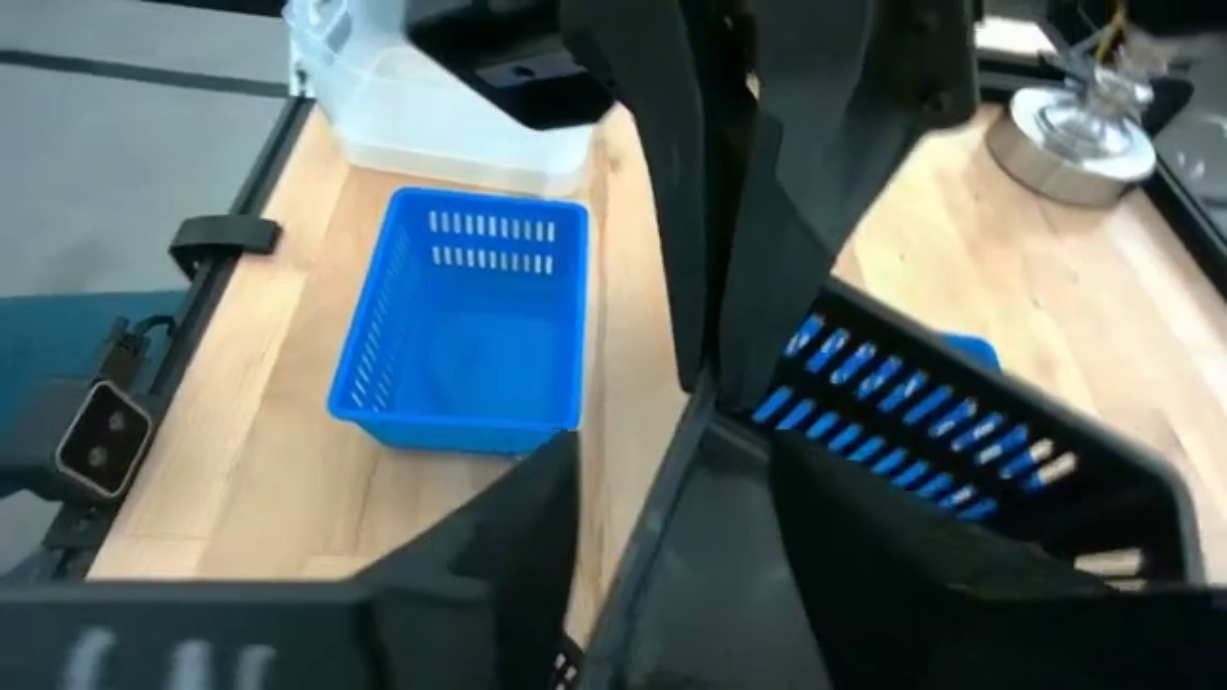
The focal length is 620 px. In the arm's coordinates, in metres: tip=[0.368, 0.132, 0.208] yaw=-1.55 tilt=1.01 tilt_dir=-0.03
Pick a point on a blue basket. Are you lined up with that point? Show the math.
Blue basket: pixel (457, 380)
Where the gripper would land, going straight down: (675, 454)
Offset right in the picture ~ -0.085 m
Offset up in the picture ~ 0.143 m
Picture right, in the arm's axes = (cos(yaw), sin(yaw)) = (cos(-1.55), sin(-1.55)) = (0.021, -1.000)
Picture up, in the arm's axes = (-sin(yaw), cos(yaw)) = (1.000, 0.021)
Move = offset right * picture right + offset up * picture up = -0.085 * (0.021, -1.000) + 0.143 * (1.000, 0.021) = (0.141, 0.088) m
Target = tip + move = (0.368, 0.132) + (0.141, 0.088) = (0.509, 0.220) m
Length of the move = sqrt(0.141**2 + 0.088**2) = 0.166 m
Lined up (within 0.02 m)? 0.166 >= 0.02, so no
